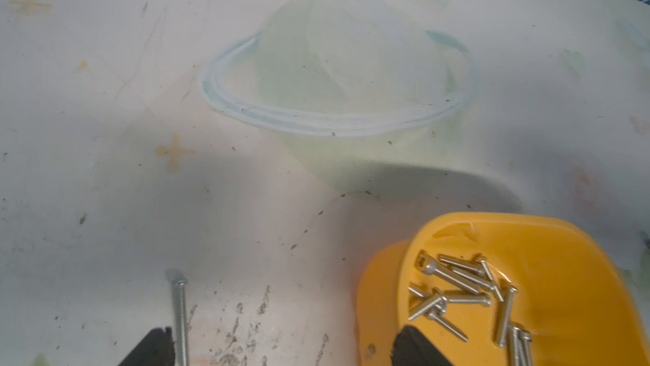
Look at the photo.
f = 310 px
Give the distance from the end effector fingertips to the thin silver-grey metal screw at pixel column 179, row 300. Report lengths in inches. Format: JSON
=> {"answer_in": 4}
